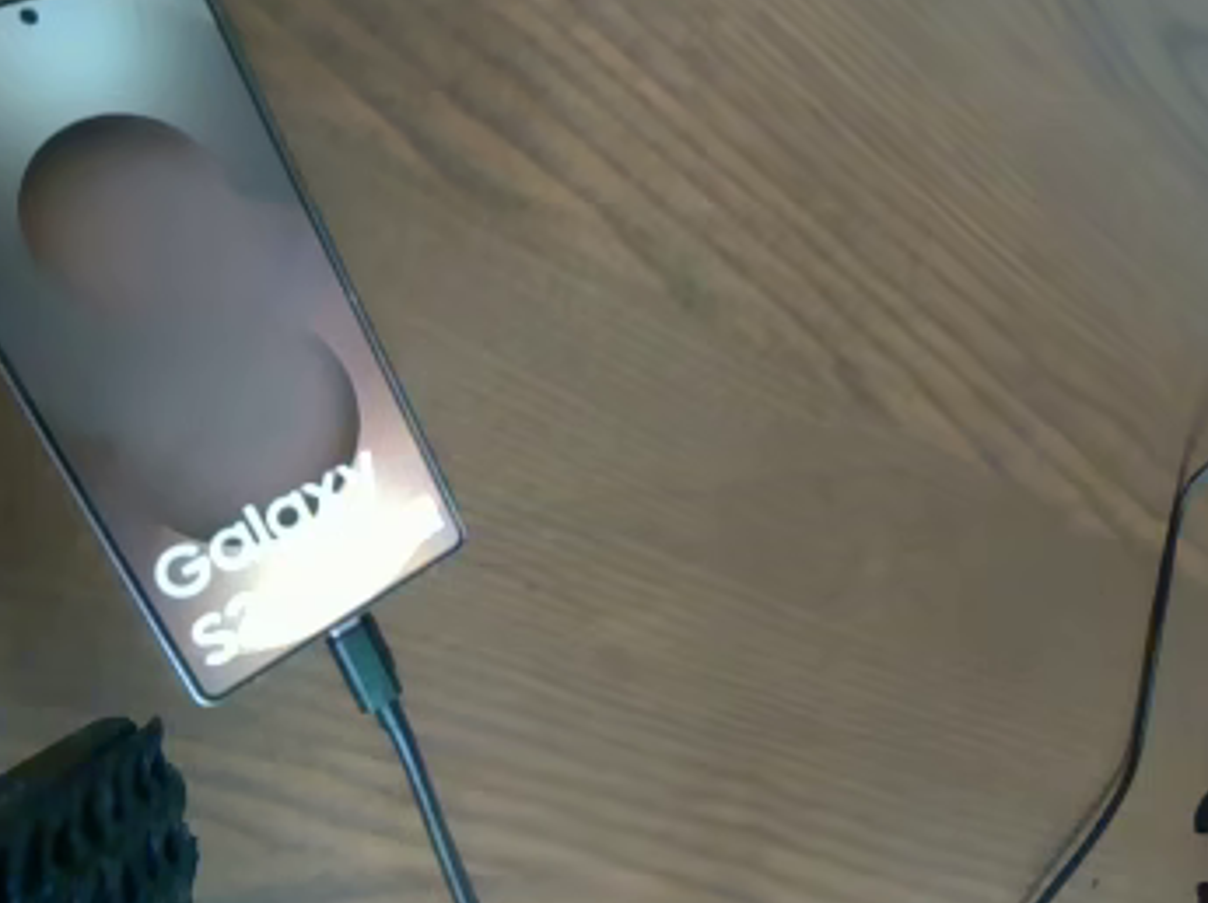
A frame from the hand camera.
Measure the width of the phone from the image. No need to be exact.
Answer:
3 in
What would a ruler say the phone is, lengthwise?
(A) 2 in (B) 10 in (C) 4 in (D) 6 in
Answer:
(D) 6 in
